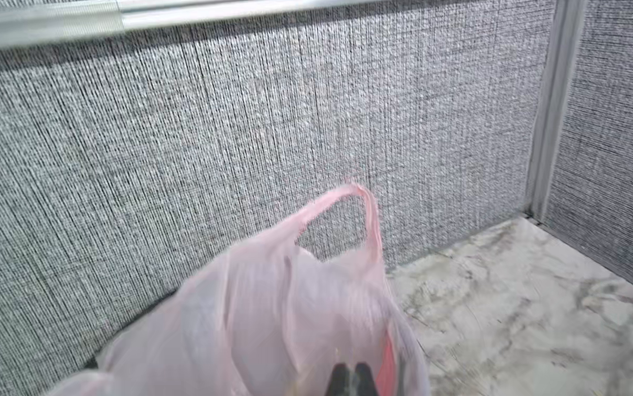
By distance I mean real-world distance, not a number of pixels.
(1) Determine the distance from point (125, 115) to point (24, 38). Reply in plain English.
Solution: Taking depth into account, point (125, 115) and point (24, 38) are 0.119 metres apart.
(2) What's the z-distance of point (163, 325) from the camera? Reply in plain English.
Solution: The z-distance from the camera to point (163, 325) is 0.288 metres.
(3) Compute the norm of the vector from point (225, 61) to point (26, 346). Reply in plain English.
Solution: A string stretched from point (225, 61) to point (26, 346) would measure 0.458 metres.
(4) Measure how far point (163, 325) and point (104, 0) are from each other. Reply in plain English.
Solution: The real-world distance between point (163, 325) and point (104, 0) is approximately 0.313 metres.
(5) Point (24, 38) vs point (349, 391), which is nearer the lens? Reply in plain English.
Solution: Checking point (24, 38) against point (349, 391), the one with less depth is point (349, 391).
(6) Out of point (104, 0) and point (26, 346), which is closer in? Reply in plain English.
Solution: Comparing point (104, 0) and point (26, 346), the smaller distance from the camera belongs to point (104, 0).
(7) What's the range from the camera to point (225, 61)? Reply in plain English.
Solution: Along the camera's viewing axis, point (225, 61) is 0.472 metres out.
